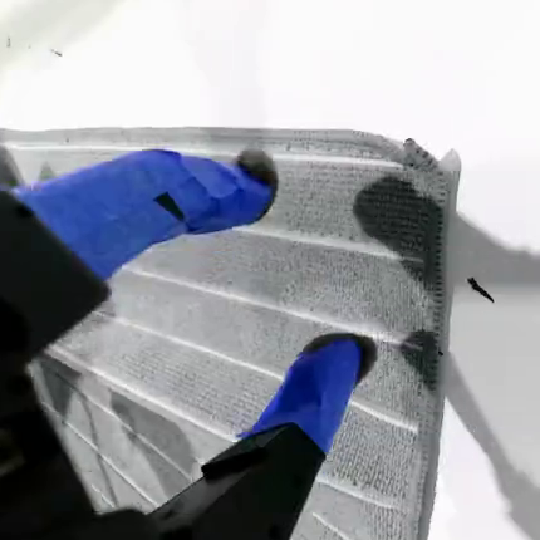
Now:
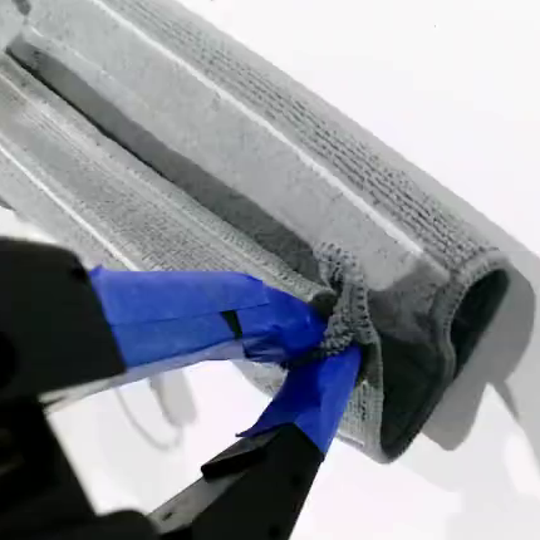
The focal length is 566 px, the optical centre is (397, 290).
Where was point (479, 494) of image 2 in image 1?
out of view
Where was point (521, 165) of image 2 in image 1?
out of view
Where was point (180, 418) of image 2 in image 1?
out of view
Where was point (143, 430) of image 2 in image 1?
out of view
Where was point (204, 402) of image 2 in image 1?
out of view
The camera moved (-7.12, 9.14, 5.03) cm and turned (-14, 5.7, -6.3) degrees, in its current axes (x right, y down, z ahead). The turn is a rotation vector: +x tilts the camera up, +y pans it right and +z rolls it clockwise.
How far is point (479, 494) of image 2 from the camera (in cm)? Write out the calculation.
In image 1: out of view, so can't triangulate
Depth by eye: about 18.4 cm
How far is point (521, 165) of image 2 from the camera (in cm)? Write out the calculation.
In image 1: out of view, so can't triangulate
Depth by eye: about 15.1 cm
